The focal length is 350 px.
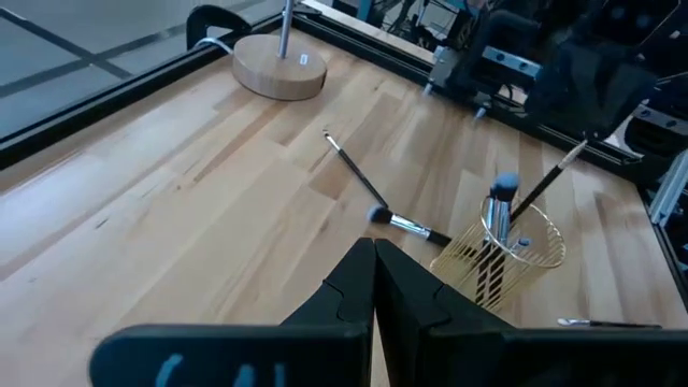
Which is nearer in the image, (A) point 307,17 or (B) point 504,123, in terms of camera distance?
(B) point 504,123

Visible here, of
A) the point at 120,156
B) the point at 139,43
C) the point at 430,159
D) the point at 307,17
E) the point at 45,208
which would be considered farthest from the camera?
the point at 139,43

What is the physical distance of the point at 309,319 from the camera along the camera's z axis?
2.33 inches

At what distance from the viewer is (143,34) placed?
2098 millimetres

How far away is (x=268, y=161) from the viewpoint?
0.413 m

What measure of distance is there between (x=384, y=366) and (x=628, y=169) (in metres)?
0.614

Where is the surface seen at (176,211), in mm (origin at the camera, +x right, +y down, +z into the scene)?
(-163, 14, 334)

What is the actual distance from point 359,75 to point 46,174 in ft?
1.548

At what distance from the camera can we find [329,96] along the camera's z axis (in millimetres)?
551

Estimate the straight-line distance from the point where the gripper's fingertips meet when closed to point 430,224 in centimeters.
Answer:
31.8

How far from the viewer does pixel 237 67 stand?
0.499m

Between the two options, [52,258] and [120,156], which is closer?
[52,258]

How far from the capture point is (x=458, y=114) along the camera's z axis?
62.6 cm

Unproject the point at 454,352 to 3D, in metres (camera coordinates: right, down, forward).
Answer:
(0.016, 0.023, 0.050)

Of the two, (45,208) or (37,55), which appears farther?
(37,55)

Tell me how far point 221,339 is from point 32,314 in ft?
1.003

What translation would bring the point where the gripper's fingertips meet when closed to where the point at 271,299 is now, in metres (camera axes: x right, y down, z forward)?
(-0.075, 0.070, 0.190)

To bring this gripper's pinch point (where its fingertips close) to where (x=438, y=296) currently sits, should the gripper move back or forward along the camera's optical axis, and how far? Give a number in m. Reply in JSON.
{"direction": "back", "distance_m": 0.040}

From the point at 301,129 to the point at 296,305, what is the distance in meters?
0.253

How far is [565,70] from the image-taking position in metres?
0.254

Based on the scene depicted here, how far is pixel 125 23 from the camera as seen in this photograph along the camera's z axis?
7.006ft

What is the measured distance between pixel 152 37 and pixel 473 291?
2.449 m

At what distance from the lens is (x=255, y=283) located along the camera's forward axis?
30.6 cm

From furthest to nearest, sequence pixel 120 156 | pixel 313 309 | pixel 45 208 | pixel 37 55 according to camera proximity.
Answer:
pixel 37 55, pixel 120 156, pixel 45 208, pixel 313 309

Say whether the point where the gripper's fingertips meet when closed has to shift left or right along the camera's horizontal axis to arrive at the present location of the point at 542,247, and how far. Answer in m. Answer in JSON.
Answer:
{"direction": "right", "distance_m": 0.162}

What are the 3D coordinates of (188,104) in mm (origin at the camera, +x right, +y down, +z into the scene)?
(-202, -118, 445)

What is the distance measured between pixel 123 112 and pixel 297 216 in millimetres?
244
